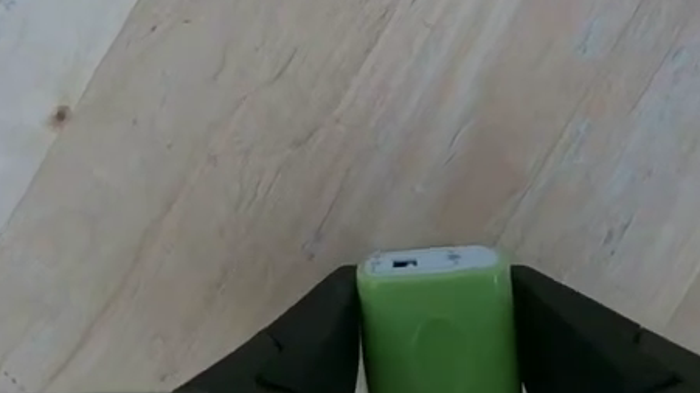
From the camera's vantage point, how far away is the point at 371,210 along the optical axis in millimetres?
110

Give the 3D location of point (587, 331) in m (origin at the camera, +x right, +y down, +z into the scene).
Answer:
(0.034, 0.020, 0.070)

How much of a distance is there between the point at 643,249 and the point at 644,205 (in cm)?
1.0

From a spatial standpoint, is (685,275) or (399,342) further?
(685,275)

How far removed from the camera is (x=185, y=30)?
0.349 ft

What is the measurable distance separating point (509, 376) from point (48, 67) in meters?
0.11

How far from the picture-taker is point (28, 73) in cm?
10.7

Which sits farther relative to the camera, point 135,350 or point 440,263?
point 135,350

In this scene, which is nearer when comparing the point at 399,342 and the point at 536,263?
the point at 399,342

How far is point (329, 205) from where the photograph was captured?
0.359ft

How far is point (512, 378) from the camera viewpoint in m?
0.09

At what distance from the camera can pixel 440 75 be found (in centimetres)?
10.8

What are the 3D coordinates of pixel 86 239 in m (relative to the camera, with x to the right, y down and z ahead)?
(-0.055, 0.009, 0.110)

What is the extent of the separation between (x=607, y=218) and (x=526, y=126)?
0.03m

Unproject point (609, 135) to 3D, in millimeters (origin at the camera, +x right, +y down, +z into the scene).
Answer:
(58, -14, 109)

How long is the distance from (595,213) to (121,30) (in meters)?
0.11

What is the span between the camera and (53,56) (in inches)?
4.20

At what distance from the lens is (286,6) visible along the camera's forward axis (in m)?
0.11

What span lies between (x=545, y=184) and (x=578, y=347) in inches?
1.85

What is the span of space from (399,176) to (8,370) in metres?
0.09

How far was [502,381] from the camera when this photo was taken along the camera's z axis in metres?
0.08
